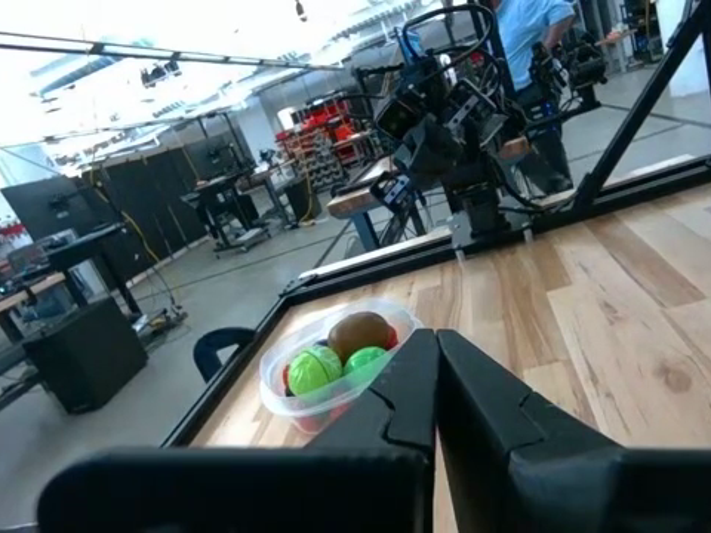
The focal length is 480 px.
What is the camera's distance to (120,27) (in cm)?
471.6

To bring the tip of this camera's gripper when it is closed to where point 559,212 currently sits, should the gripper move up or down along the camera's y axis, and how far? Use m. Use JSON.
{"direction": "up", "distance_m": 0.104}

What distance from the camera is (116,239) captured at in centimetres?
479.9

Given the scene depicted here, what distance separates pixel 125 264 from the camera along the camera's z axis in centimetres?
483.8

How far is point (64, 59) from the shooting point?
4.873 metres

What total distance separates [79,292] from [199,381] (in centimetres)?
138.2

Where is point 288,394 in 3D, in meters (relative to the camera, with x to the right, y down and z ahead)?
(-0.066, 0.129, 0.488)

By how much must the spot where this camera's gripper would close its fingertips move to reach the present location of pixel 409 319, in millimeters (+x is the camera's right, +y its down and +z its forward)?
(40, 37, 413)

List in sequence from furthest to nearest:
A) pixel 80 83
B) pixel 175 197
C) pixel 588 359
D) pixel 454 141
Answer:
pixel 175 197 > pixel 80 83 > pixel 454 141 > pixel 588 359

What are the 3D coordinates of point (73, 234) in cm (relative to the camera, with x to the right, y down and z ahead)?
(-224.5, -25.3, 403.7)

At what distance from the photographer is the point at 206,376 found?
2.411ft

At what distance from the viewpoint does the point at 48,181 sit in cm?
418.1

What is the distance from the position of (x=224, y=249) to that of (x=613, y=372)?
18.118 feet

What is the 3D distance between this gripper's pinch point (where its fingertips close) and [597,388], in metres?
0.315

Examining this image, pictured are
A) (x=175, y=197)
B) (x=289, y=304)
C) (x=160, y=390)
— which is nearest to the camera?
(x=289, y=304)

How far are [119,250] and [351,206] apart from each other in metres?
3.736

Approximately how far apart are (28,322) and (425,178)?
4079mm

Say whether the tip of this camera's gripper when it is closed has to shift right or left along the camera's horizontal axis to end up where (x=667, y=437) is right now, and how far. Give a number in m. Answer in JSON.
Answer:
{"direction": "right", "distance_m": 0.184}

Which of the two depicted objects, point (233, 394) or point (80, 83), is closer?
point (233, 394)

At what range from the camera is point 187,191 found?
5.665m

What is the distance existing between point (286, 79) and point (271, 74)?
0.169 metres

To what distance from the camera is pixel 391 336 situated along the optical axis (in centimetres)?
50.3

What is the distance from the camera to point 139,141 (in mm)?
5276

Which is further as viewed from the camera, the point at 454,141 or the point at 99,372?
the point at 99,372

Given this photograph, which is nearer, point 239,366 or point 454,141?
point 454,141

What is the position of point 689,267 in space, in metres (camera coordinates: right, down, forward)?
(0.349, 0.001, 0.468)

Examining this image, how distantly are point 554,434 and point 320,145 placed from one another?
217.79 inches
